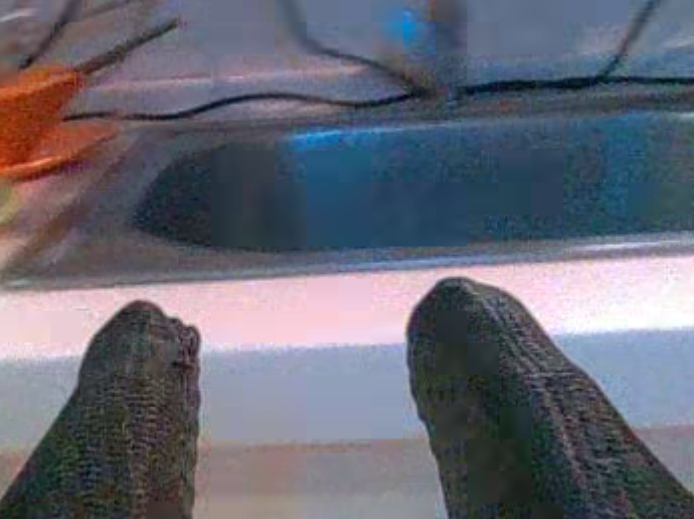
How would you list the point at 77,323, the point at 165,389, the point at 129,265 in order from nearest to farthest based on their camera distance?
the point at 165,389, the point at 77,323, the point at 129,265

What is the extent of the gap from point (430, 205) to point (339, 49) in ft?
0.56

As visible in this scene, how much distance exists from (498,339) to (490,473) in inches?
0.58

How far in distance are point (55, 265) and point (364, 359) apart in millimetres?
154

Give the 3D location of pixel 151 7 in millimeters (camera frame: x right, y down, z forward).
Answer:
(-174, -225, 705)

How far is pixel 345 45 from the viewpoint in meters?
0.74

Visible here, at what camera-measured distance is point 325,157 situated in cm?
66.3

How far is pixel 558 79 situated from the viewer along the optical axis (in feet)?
2.50

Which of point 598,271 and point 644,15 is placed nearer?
point 598,271

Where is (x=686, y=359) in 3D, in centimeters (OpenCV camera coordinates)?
(10.1, 3.0, 25.5)

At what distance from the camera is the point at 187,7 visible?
2.332 feet

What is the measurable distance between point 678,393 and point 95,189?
0.35m

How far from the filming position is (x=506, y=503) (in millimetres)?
74

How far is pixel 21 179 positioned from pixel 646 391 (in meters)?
0.42

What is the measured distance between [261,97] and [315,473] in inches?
20.55

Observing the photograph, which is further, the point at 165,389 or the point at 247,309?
the point at 247,309

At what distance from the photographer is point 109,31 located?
0.71 m

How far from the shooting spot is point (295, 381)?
9.96 inches

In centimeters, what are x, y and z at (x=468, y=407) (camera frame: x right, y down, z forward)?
(1.2, 1.5, 8.5)

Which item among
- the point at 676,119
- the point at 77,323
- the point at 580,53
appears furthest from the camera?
the point at 580,53

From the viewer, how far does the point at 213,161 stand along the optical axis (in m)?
0.62

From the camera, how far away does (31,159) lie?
54.9 centimetres

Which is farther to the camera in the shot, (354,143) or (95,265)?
(354,143)
